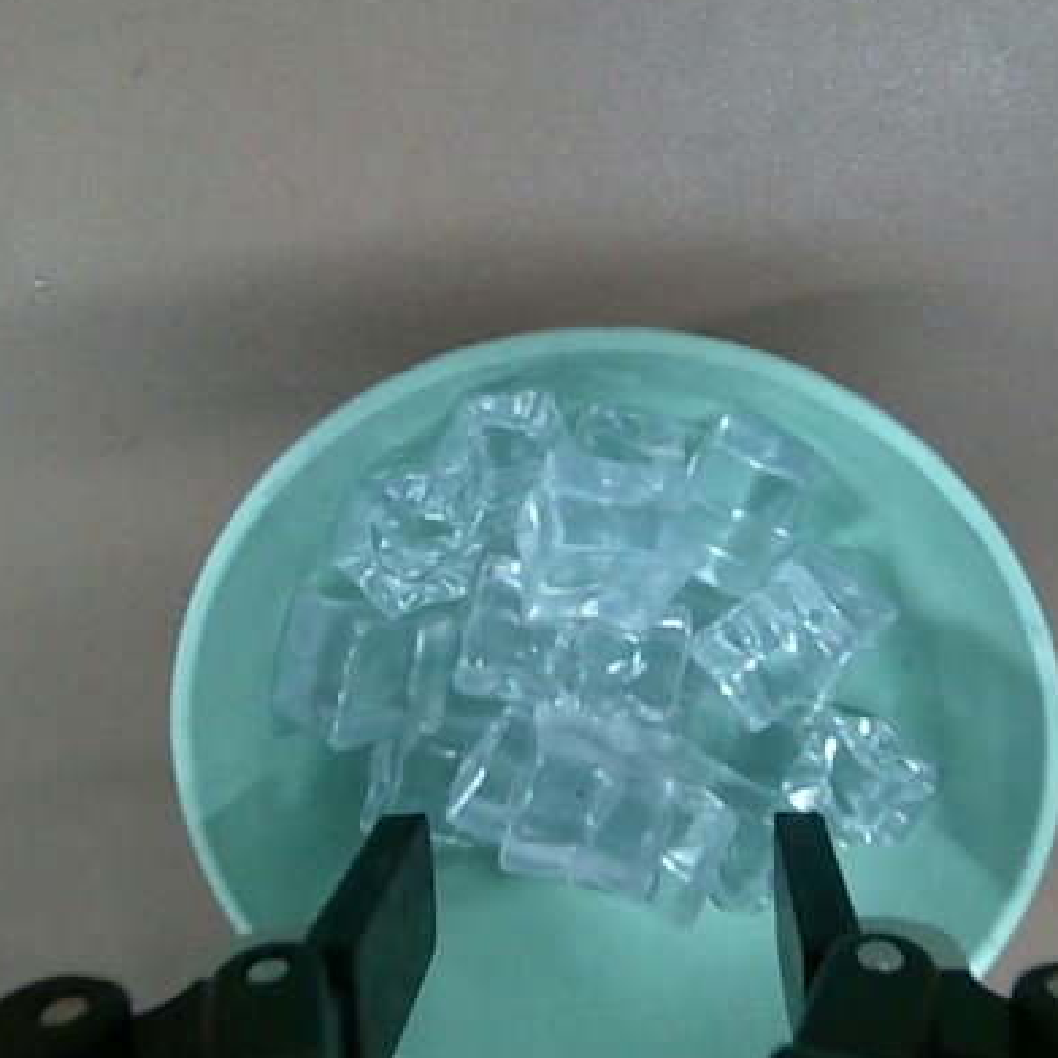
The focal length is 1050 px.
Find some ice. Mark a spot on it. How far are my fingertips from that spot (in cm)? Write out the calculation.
Where the fingertips would meet: at (600, 864), depth ≈ 16.4 cm
Ice: at (604, 539), depth ≈ 17.5 cm
Ahead = object depth - fingertip depth = 17.5 - 16.4 = 1.1 cm
Right of the fingertips ≈ 0.0 cm
Down from the fingertips ≈ -5.0 cm
Straight-line distance = √(ahead² + right² + down²) = √(1.1² + 0.0² + (-5.0)²) = 5.1 cm
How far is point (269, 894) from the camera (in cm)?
17.0
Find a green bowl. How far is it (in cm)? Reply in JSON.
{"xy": [569, 1007], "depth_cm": 19.1}
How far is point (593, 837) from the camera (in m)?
0.190
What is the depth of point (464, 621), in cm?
18.0
